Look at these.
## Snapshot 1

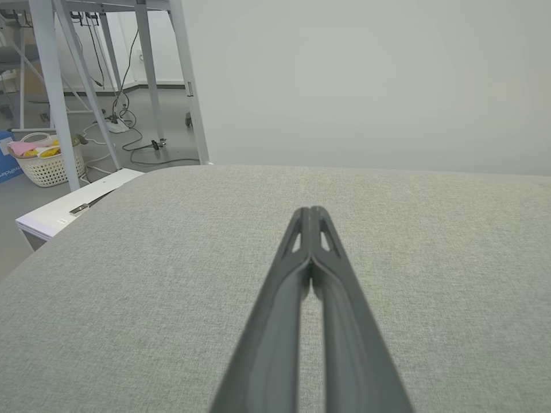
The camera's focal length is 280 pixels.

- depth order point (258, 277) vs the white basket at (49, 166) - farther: white basket at (49, 166)
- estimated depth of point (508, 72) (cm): 51.2
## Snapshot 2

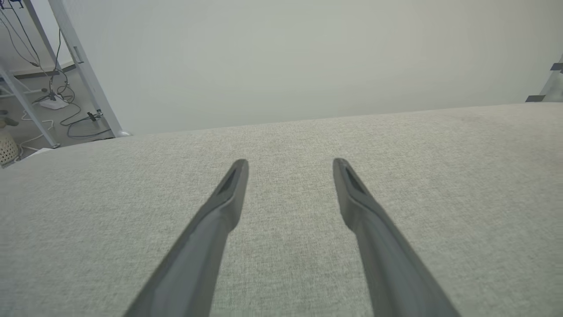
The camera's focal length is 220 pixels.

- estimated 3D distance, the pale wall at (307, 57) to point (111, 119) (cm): 51.3
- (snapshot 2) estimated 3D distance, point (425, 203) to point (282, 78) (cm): 40.4
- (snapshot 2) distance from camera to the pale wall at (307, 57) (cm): 47.3
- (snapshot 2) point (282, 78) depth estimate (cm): 49.7
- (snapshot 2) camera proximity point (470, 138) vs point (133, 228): point (133, 228)
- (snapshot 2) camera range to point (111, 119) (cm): 53.9
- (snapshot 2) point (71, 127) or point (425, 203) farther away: point (71, 127)
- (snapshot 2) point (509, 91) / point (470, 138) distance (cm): 52.7
